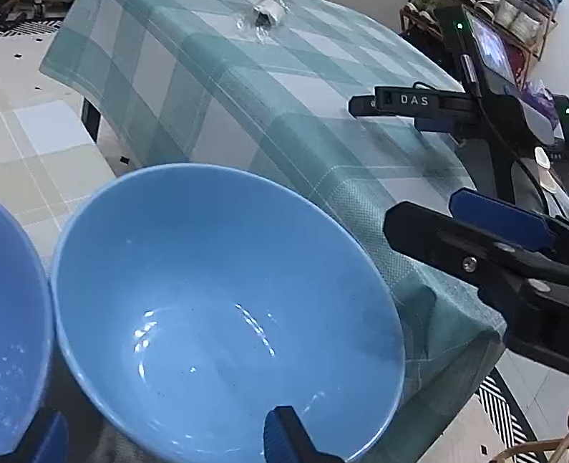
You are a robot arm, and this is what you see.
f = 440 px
How far is the spot at pixel (191, 361) from where the picture was taken in mm?
217
Depth of the lighter bowl located at (230, 319) from the viewer in mm?
245
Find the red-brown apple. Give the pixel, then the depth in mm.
no red-brown apple visible
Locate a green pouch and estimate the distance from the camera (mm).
no green pouch visible
